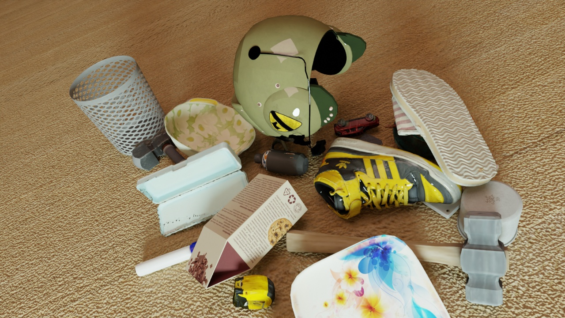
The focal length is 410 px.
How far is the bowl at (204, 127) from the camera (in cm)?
86.2
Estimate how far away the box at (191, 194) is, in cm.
75.9
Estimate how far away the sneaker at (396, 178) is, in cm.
67.0
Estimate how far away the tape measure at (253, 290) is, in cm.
61.9
